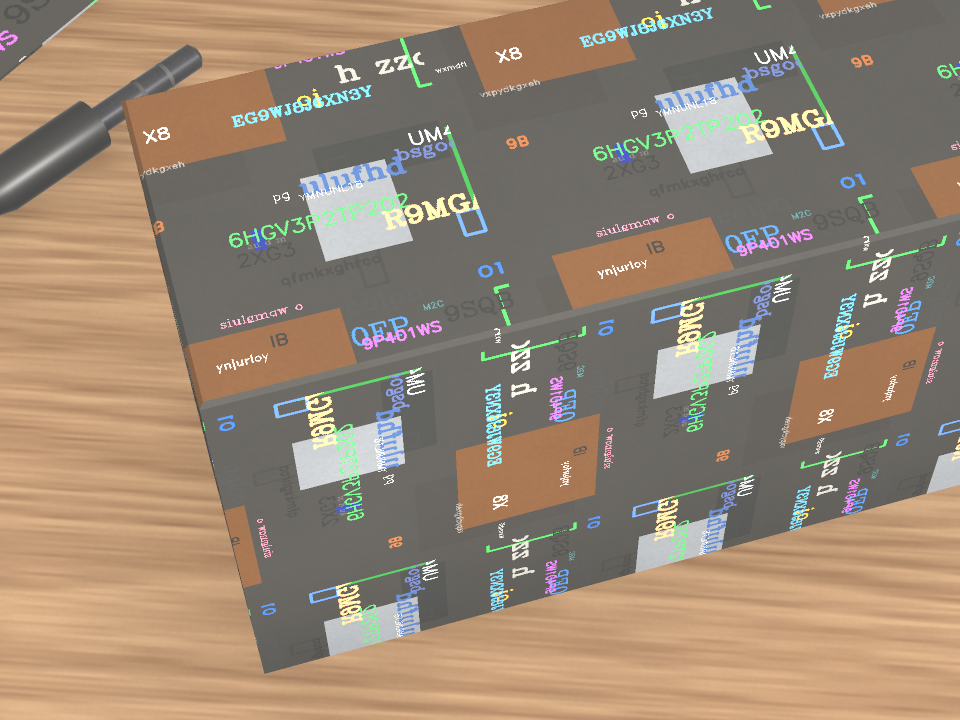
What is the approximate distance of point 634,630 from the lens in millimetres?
370

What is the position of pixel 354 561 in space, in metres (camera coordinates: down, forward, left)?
(0.035, 0.341, 0.022)

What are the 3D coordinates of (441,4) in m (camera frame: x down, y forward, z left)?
(-0.085, 0.465, 0.009)

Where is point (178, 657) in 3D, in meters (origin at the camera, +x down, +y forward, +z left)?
(0.056, 0.368, 0.057)

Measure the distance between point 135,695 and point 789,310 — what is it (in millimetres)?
143

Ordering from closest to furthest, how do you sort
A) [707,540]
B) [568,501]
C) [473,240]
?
[473,240] < [568,501] < [707,540]

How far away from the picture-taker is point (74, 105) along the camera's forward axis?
43.3 centimetres

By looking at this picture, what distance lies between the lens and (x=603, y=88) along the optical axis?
0.325 metres

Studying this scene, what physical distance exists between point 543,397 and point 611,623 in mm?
72

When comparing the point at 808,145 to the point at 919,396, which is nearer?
the point at 808,145

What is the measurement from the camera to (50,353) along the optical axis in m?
0.409

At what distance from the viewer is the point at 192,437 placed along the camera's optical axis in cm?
39.6

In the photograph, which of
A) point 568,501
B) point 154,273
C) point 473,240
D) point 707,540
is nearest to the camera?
point 473,240

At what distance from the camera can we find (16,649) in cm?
36.9

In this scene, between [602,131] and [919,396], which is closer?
[602,131]

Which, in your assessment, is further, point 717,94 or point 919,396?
point 919,396

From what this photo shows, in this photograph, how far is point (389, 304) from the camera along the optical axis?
0.986 ft

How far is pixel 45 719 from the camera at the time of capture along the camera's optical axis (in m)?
0.361

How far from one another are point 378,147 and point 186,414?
0.337ft

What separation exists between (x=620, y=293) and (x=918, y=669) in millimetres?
111

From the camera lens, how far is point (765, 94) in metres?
0.324

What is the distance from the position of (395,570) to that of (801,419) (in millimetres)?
77

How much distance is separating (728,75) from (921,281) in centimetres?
4.7
